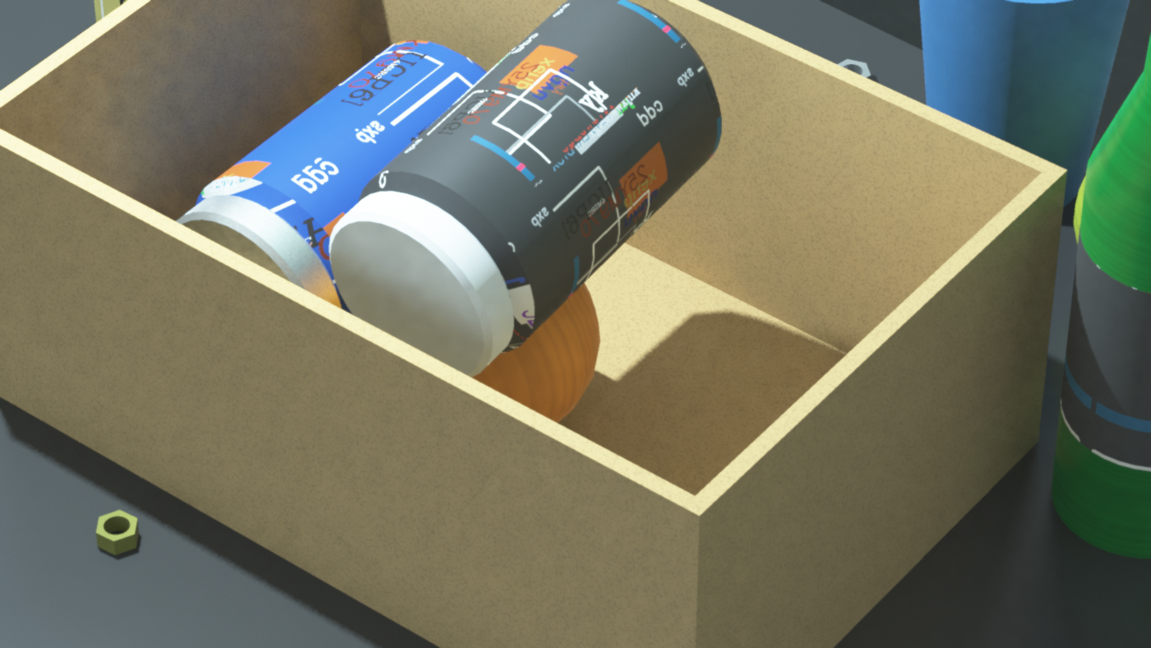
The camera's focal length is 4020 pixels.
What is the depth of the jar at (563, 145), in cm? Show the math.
Actual span ≈ 13.8 cm
Endpoints: (378, 328), (679, 32)
Span in the image = √((679 − 378)² + (328 − 32)²) = 422 px
Distance = focal length × actual span ÷ span in the image = 4020 × 13.8 ÷ 422 = 131.5 cm
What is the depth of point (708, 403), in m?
1.381
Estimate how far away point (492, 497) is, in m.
1.234
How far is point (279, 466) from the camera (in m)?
1.300
